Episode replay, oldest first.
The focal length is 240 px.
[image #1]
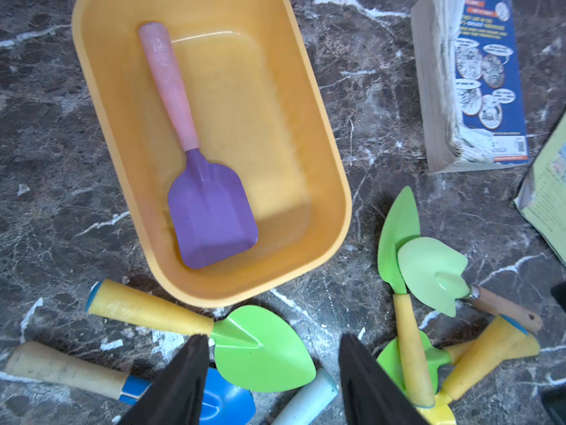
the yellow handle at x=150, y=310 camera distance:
7.6 in.
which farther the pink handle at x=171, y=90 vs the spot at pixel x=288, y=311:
The spot at pixel x=288, y=311.
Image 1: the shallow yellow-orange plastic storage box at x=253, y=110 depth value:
9.7 in.
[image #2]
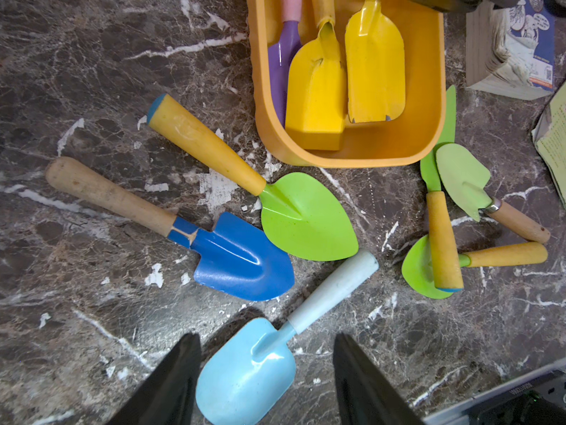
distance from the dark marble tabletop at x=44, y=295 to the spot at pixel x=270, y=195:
7.3 in.
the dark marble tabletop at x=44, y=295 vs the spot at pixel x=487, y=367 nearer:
The dark marble tabletop at x=44, y=295.
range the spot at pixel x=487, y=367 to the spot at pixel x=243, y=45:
18.9 in.
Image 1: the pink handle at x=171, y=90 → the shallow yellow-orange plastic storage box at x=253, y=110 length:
3.1 in.
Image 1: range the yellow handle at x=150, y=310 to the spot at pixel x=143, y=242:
2.6 in.
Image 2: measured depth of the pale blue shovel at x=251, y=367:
8.6 in.
